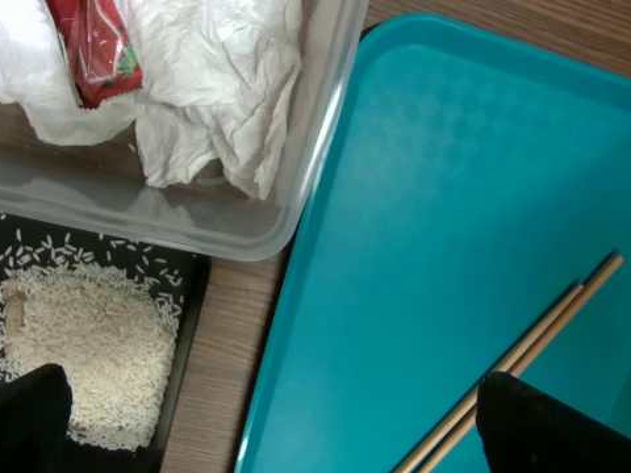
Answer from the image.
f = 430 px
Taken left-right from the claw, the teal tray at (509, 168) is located 159 millimetres right.
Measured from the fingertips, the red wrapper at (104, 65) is 194 millimetres away.
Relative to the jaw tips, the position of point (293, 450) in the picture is lower.
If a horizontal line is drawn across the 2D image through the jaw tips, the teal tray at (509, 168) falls above it.
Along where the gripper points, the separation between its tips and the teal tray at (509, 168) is 209 millimetres.
